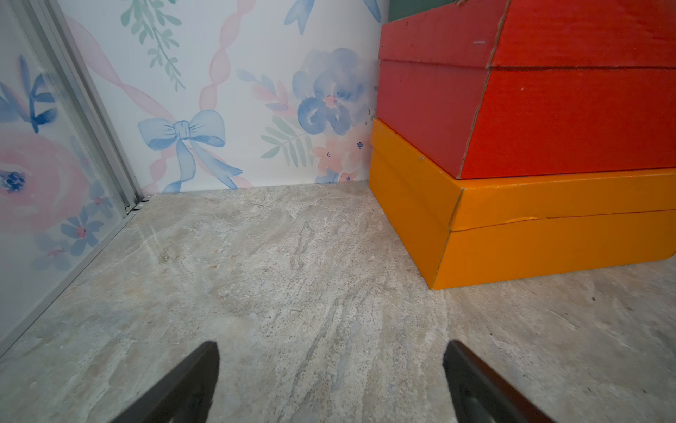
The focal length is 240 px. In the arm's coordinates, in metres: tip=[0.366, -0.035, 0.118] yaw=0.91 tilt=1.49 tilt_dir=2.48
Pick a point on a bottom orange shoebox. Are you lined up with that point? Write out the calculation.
Bottom orange shoebox: pixel (482, 231)
Spot straight below the gripper: below the image
Error right in the image ≈ 0.137 m
Error up in the image ≈ 0.123 m
Image right, in the arm's axes = (cos(yaw), sin(yaw)) = (cos(0.91), sin(0.91)) = (0.614, 0.790)
Image up, in the arm's axes = (-sin(yaw), cos(yaw)) = (-0.790, 0.614)
Move = error right × image right + error up × image up = 0.137 × (0.614, 0.790) + 0.123 × (-0.790, 0.614) = (-0.013, 0.184) m
Target = tip + move = (0.366, -0.035) + (-0.013, 0.184) = (0.353, 0.149) m
Length of the move = √((-0.013)² + 0.184²) = 0.184 m
Lined up (within 0.02 m)? 0.184 ≥ 0.02, so no
